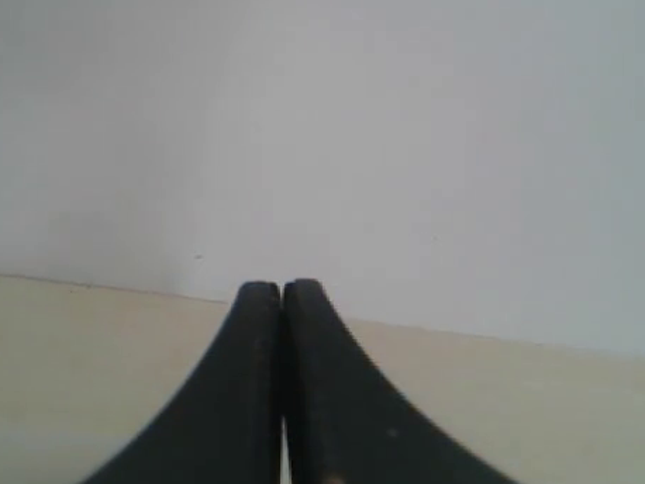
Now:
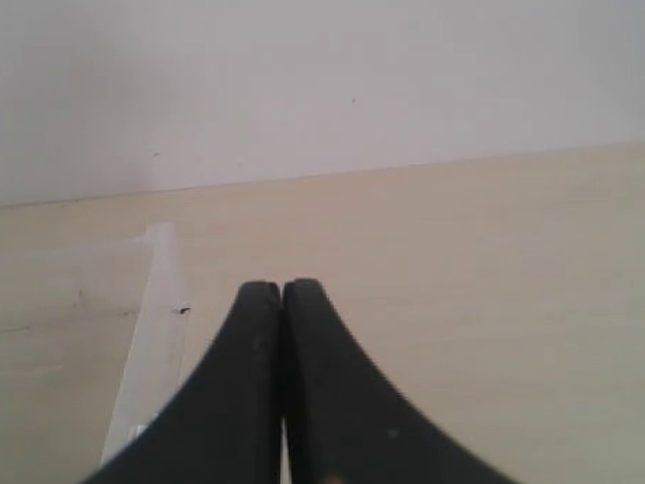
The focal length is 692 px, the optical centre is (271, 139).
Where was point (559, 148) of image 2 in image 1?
[636, 355]
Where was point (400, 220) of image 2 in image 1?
[480, 427]
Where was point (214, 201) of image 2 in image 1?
hidden
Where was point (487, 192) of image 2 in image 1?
[570, 404]
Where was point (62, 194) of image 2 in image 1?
[74, 283]
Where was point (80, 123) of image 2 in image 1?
[124, 213]
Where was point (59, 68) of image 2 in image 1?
[121, 150]
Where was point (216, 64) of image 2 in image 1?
[304, 188]
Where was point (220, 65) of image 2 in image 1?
[308, 190]
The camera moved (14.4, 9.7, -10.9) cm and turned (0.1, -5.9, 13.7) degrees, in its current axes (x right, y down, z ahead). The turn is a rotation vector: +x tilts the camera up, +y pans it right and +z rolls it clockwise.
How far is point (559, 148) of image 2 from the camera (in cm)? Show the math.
In image 1: (636, 355)
Lens distortion: small
With the camera's turn undone = (636, 355) rotated by (-0.1, 5.9, -13.7) degrees = (777, 263)
Parallax in x = 777 - 559 = 218 px
Pixels from centre = 777 - 271 = 506 px
Depth = (focal length * move right - pixels from centre * move ahead) / parallax = (692 * 14.4 - 506 * (-10.9)) / 218 = (9964.8 - (-5515.4)) / 218 = 15480.2 / 218 = 71.0 cm
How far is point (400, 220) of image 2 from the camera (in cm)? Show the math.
In image 1: (480, 427)
Lens distortion: small
With the camera's turn undone = (480, 427) rotated by (-0.1, 5.9, -13.7) degrees = (626, 372)
Parallax in x = 626 - 400 = 226 px
Pixels from centre = 626 - 271 = 355 px
Depth = (focal length * move right - pixels from centre * move ahead) / parallax = (692 * 14.4 - 355 * (-10.9)) / 226 = (9964.8 - (-3869.5)) / 226 = 13834.3 / 226 = 61.2 cm
